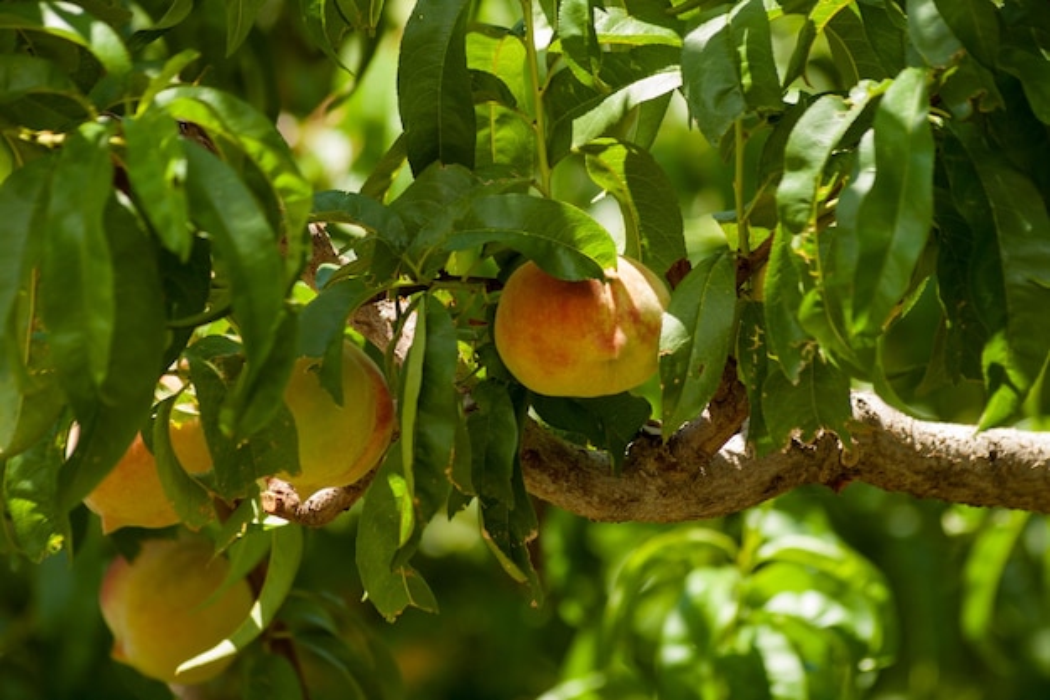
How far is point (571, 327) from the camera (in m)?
2.038
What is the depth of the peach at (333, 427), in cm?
206.6
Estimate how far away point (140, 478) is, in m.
2.200
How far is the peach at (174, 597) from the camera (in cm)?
240.3
